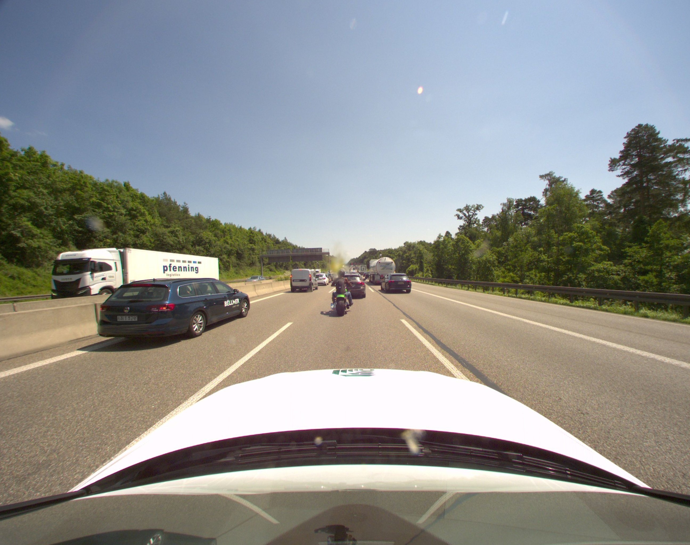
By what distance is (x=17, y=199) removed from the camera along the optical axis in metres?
26.0

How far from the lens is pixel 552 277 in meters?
27.2

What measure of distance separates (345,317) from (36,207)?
42.3 meters

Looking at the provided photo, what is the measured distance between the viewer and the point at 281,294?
62.8 ft

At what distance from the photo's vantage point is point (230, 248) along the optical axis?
73.6 m

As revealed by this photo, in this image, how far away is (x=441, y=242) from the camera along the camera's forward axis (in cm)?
5317

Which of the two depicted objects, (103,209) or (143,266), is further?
(103,209)

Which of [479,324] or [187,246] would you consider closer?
[479,324]

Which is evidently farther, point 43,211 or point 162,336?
point 43,211

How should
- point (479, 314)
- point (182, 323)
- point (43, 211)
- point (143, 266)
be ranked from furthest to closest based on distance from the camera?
point (43, 211), point (143, 266), point (479, 314), point (182, 323)

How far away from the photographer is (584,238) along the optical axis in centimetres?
2680

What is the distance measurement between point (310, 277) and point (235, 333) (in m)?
14.1

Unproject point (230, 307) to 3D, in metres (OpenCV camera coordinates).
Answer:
(-3.74, 1.15, 8.13)

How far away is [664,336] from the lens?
5.71m

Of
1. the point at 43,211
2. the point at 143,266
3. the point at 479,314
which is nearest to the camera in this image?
the point at 479,314

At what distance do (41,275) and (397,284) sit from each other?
128ft

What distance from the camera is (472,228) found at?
191ft

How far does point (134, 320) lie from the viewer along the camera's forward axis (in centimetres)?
519

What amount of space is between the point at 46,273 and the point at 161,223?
21.0m

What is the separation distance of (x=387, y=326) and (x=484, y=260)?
1302 inches

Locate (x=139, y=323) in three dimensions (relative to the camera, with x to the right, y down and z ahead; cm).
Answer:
(-423, 104, 520)

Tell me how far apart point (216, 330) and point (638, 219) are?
157 ft

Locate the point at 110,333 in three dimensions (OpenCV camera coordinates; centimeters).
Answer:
(-469, 120, 505)
